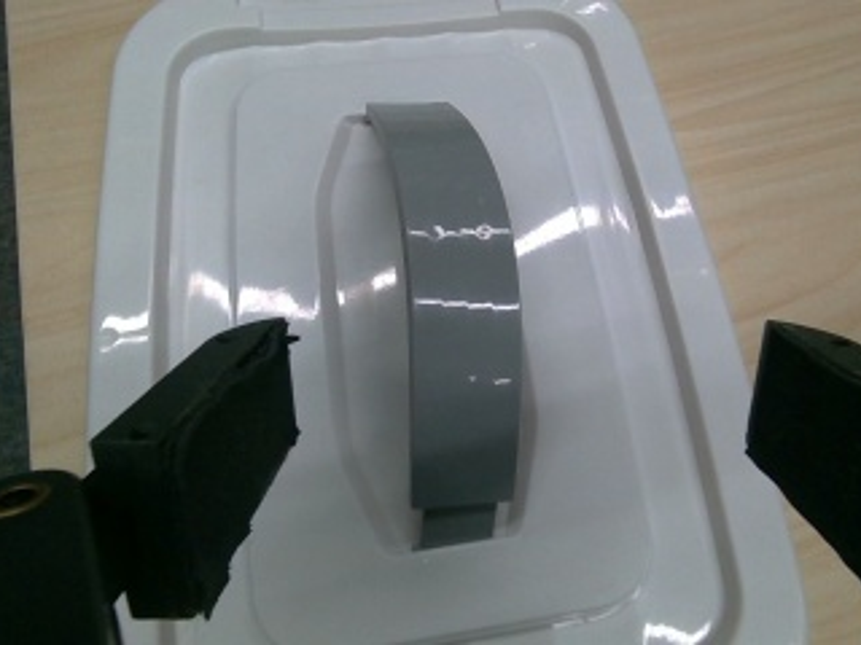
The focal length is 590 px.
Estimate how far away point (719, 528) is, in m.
0.148
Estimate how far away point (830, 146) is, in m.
0.200
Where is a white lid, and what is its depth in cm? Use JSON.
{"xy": [439, 334], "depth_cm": 12.1}
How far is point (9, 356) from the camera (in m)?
0.777
